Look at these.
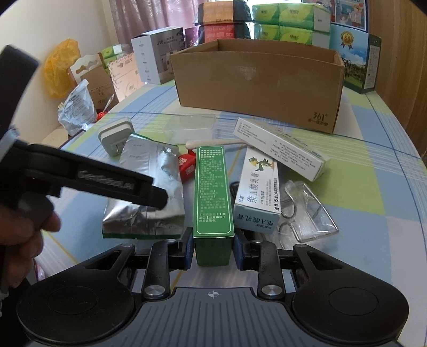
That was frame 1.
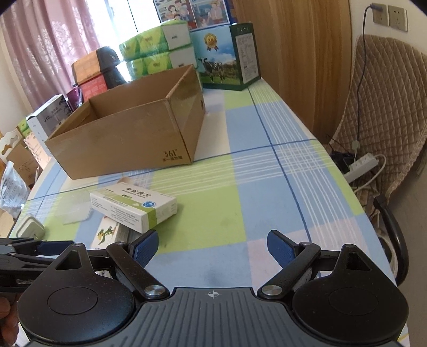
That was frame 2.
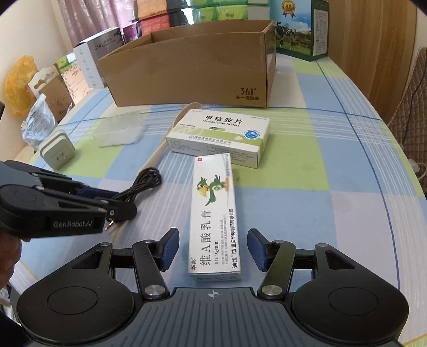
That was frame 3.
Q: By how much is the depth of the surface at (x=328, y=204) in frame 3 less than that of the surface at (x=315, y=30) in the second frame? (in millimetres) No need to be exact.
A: 325 mm
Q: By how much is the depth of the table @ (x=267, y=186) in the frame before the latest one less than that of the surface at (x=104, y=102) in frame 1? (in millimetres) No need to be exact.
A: 802 mm
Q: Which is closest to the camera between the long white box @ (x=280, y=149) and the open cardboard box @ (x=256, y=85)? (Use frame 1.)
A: the long white box
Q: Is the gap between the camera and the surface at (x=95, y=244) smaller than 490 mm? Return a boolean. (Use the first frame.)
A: true
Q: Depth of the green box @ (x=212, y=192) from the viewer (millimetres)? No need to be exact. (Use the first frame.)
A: 145 mm
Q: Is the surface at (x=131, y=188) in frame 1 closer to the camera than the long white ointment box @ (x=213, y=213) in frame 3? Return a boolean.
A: true
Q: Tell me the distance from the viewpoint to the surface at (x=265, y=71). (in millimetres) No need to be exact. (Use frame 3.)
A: 249 mm
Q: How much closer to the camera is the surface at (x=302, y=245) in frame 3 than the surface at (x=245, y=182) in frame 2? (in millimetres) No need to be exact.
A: 133 mm
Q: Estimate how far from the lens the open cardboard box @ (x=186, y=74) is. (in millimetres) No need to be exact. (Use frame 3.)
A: 291 mm
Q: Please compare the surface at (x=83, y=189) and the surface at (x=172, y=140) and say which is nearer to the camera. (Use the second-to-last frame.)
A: the surface at (x=172, y=140)
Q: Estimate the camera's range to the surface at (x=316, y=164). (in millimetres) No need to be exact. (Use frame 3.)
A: 215 mm
